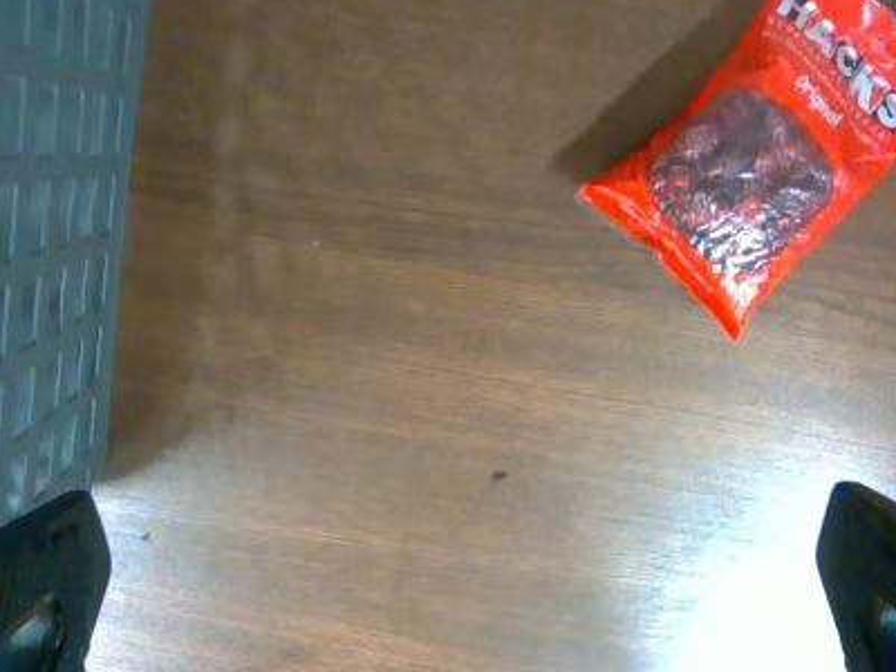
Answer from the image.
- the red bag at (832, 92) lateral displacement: 17.7cm right
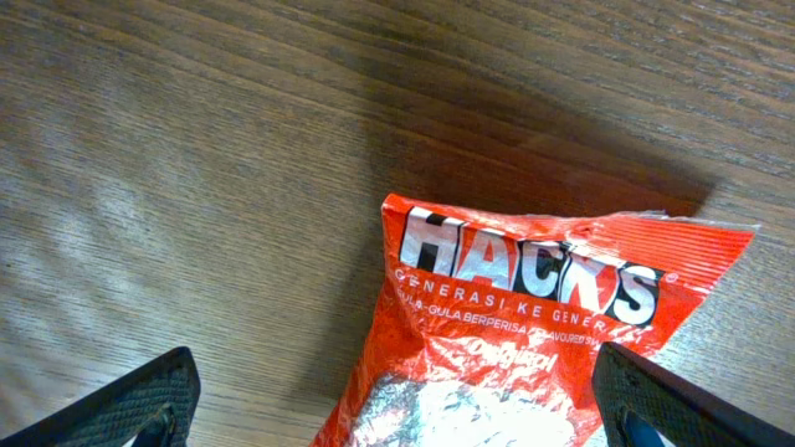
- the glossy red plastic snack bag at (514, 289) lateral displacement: 3.7cm right
